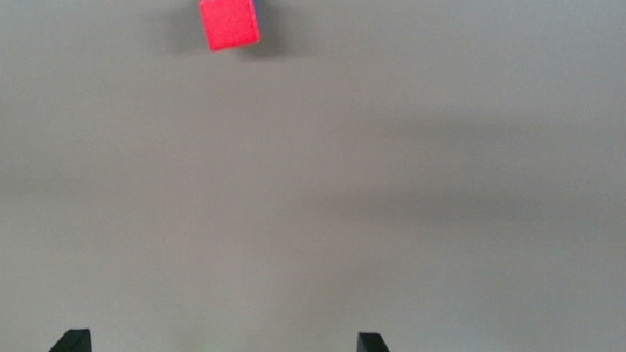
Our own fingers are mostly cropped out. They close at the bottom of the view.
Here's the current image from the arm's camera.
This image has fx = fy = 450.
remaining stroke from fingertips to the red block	30.5 cm.
